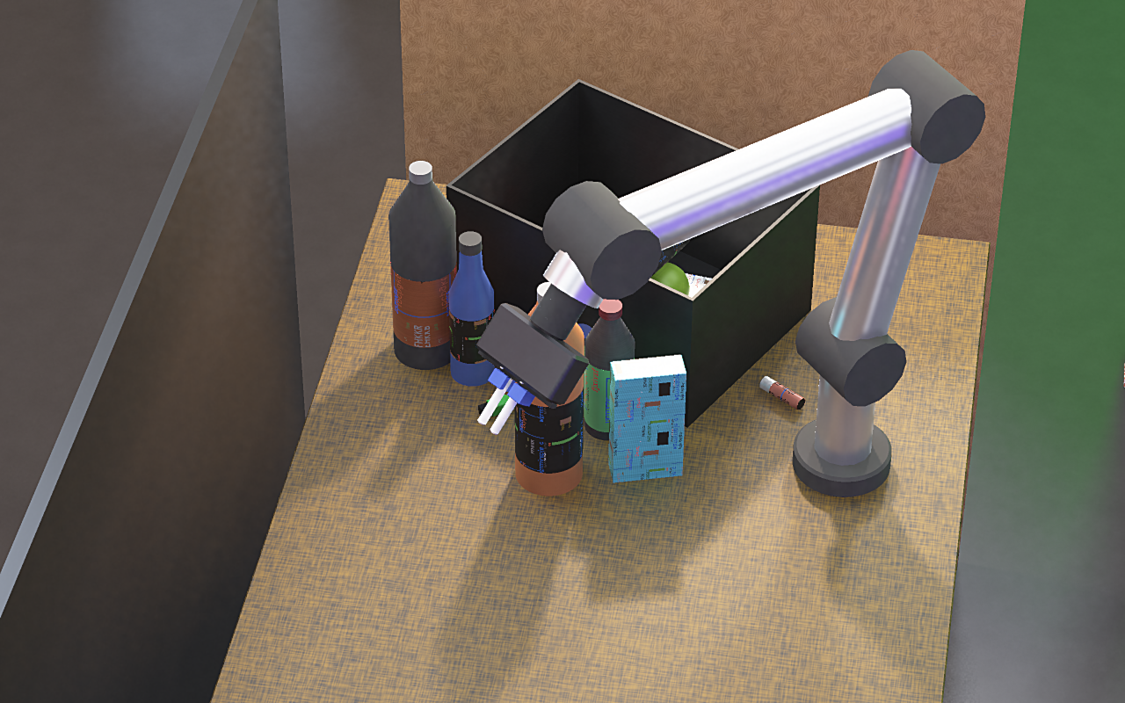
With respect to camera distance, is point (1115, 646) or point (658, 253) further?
point (1115, 646)

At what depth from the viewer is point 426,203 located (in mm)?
4145

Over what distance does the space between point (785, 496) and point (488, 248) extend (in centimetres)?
52.9

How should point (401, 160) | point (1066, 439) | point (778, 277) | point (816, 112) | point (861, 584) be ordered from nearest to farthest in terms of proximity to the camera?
1. point (861, 584)
2. point (778, 277)
3. point (816, 112)
4. point (1066, 439)
5. point (401, 160)

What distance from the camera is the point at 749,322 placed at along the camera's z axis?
4.250 meters

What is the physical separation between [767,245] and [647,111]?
306 millimetres

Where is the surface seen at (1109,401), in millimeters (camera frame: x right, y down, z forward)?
(943, 86, 5494)

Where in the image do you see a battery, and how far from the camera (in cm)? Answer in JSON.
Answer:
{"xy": [782, 393], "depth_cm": 425.0}

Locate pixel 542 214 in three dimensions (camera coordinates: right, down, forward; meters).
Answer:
(-0.028, -0.193, 4.500)

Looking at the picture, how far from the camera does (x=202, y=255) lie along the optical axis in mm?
4193

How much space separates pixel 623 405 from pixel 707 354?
0.180 m

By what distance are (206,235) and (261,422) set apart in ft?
1.754

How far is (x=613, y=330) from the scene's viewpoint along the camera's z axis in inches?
161.31

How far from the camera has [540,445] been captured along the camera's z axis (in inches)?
160.07

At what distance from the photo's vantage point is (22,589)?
3.533 metres

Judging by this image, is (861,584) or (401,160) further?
(401,160)

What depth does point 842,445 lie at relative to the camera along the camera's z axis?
4094 mm

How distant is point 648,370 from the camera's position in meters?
4.038
